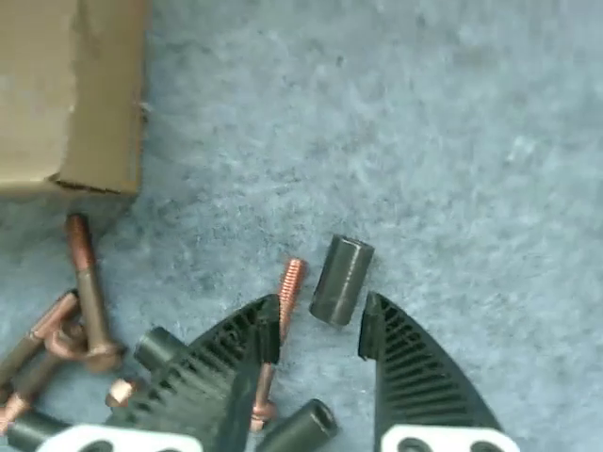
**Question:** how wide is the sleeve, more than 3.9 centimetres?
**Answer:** No

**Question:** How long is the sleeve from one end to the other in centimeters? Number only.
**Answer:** 3.4

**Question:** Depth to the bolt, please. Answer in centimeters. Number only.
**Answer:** 18.1

